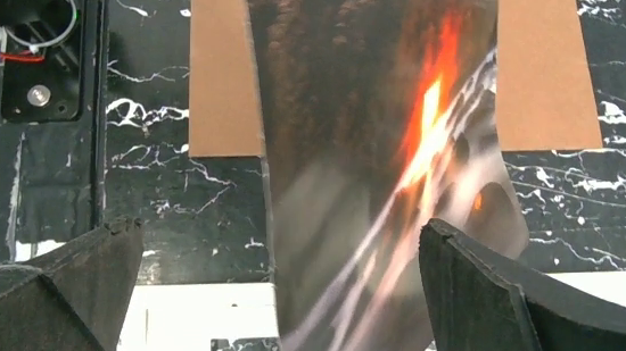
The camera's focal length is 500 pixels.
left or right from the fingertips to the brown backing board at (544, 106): Right.
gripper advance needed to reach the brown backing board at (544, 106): 27.9 centimeters.
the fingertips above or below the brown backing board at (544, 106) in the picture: Below.
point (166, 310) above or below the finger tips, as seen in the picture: Below.
